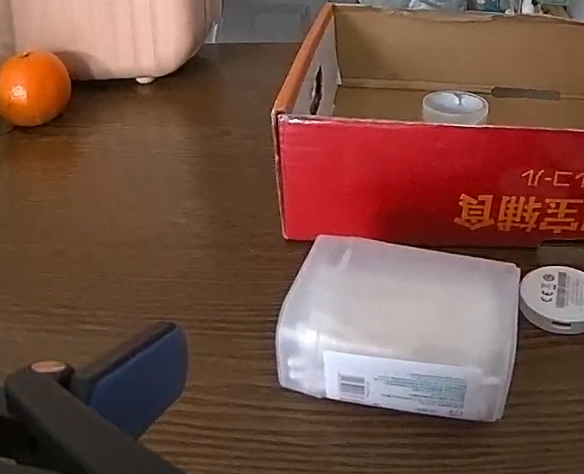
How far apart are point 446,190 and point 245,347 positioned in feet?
0.390

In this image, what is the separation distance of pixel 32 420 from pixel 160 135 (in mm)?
380

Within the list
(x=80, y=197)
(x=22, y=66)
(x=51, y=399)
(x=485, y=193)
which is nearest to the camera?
(x=51, y=399)

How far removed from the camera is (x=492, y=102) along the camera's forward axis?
0.479 meters

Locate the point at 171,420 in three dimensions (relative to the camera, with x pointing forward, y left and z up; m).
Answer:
(0.239, 0.047, -0.070)

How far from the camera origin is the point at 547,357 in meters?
0.252

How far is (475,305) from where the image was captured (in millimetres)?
223

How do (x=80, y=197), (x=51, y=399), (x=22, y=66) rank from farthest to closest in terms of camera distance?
(x=22, y=66) > (x=80, y=197) > (x=51, y=399)

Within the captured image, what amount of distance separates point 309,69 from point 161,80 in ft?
0.697

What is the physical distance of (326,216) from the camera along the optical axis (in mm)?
320

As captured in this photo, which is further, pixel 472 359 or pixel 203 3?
pixel 203 3

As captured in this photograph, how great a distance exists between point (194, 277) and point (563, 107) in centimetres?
32.5

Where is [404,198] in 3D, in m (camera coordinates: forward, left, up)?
(0.306, -0.054, 0.018)

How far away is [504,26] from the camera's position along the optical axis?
462 millimetres

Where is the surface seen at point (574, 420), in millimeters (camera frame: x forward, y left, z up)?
(223, -104, -73)

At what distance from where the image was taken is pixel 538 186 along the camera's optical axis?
0.291 metres

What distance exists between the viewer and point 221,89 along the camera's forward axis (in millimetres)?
517

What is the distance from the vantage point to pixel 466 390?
212mm

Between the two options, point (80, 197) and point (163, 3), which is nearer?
point (80, 197)

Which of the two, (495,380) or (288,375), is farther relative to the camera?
(288,375)

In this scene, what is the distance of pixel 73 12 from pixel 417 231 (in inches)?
13.71

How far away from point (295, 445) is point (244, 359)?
50mm

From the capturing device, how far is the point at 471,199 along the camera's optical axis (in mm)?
301
